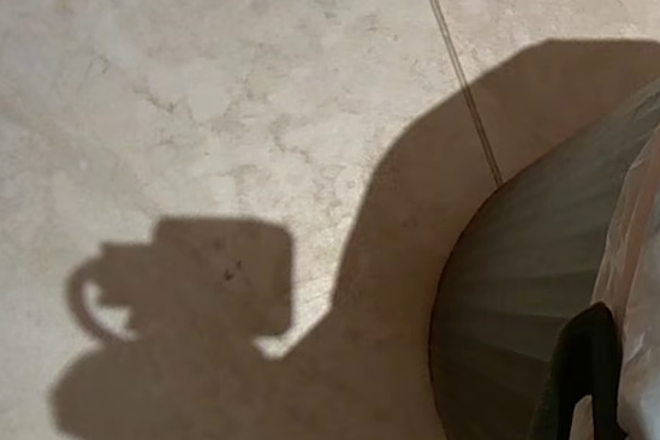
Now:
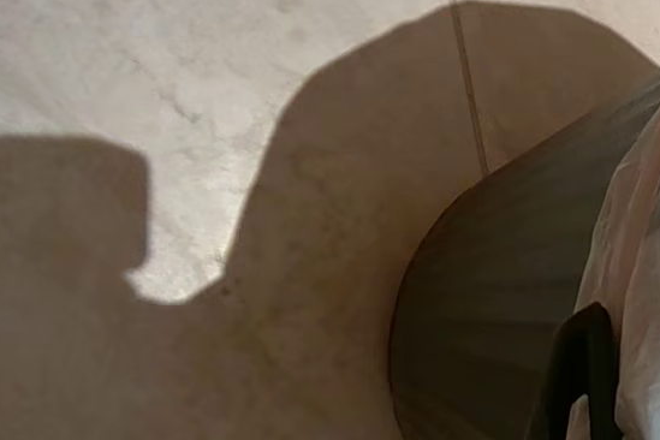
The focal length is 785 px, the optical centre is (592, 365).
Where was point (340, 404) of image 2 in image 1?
[361, 376]
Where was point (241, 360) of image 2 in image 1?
[255, 343]
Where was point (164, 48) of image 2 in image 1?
[129, 42]
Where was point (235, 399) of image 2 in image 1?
[255, 383]
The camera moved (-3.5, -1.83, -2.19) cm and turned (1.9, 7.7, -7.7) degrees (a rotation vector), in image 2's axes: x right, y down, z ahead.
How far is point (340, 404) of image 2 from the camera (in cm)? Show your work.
Same point in image 1: (361, 376)
Lens distortion: small
Without the rotation = (361, 376) rotated by (-1.9, -7.7, 7.7) degrees = (240, 363)
Parallax in x = 240 - 340 = -100 px
Pixels from centre = 240 - 592 = -352 px
Depth = (focal length × move right - pixels from centre × move ahead) / parallax = (785 × (-3.5) - (-352) × (-2.19)) / (-100) = (-2747.5 - 770.88) / (-100) = -3518.38 / (-100) = 35.2 cm
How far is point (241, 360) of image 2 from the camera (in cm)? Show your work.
Same point in image 1: (255, 343)
Lens distortion: small
Without the rotation = (255, 343) rotated by (-1.9, -7.7, 7.7) degrees = (127, 313)
Parallax in x = 127 - 241 = -114 px
Pixels from centre = 127 - 592 = -465 px
Depth = (focal length × move right - pixels from centre × move ahead) / parallax = (785 × (-3.5) - (-465) × (-2.19)) / (-114) = (-2747.5 - 1018.35) / (-114) = -3765.85 / (-114) = 33.0 cm
